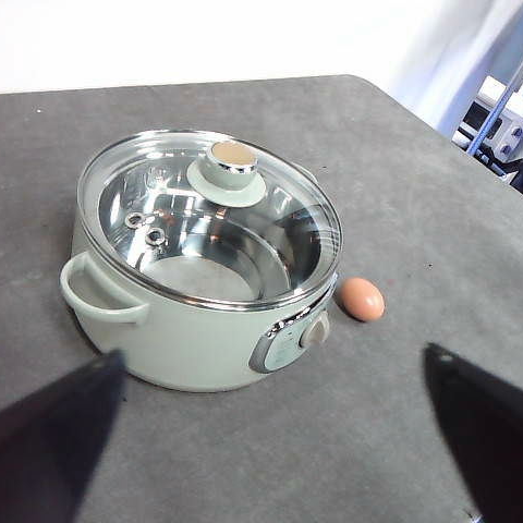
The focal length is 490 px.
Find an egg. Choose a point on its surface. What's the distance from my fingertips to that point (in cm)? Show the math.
Where the fingertips would meet: pixel (274, 362), depth ≈ 13.3 cm
Egg: pixel (360, 296), depth ≈ 57.4 cm
Forward = object depth - fingertip depth = 57.4 - 13.3 = 44.1 cm
Right of the fingertips ≈ 9.9 cm
Down from the fingertips ≈ 1.3 cm
Total distance = √(forward² + right² + down²) = √(44.1² + 9.9² + 1.3²) = 45.2 cm
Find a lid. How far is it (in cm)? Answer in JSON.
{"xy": [217, 223], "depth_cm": 55.6}
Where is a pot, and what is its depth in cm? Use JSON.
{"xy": [199, 272], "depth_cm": 54.5}
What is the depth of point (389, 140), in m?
0.958
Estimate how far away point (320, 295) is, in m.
0.431
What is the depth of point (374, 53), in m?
1.153
